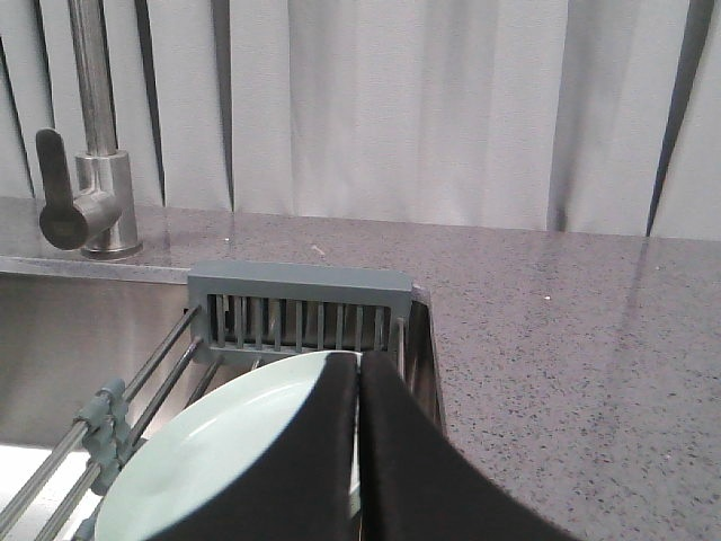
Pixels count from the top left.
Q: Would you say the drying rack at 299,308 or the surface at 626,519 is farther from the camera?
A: drying rack at 299,308
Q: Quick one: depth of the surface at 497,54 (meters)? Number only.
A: 0.539
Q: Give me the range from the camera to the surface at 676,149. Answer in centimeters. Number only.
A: 54.8
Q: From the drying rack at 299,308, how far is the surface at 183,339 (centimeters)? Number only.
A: 9.4
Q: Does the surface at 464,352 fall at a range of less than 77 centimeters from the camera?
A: Yes.
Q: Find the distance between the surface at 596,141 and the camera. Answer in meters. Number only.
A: 0.556
